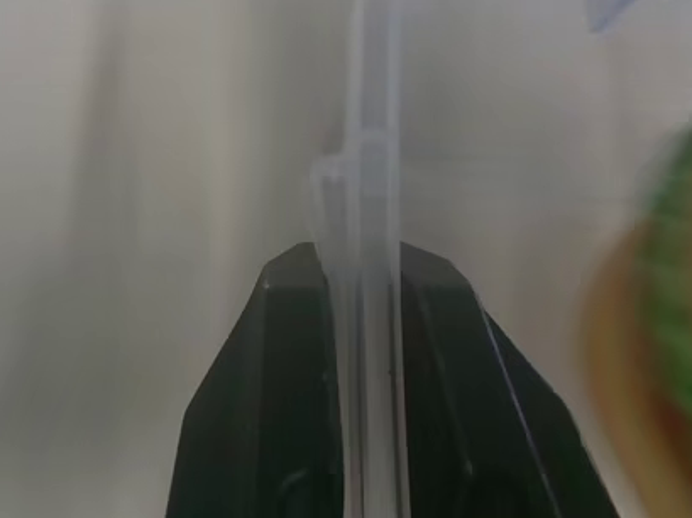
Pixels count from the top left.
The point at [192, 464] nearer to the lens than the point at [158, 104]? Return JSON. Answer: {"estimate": true}
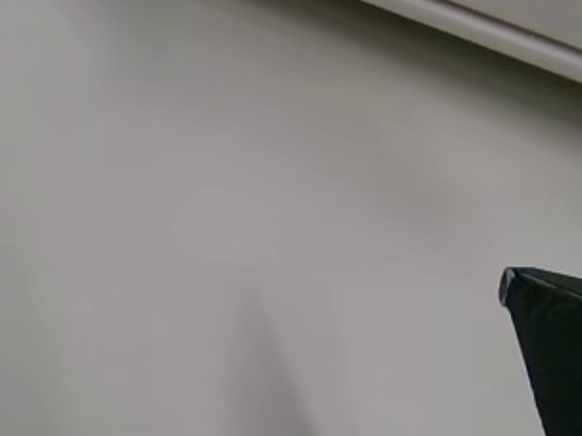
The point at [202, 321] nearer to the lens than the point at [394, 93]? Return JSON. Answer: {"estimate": true}
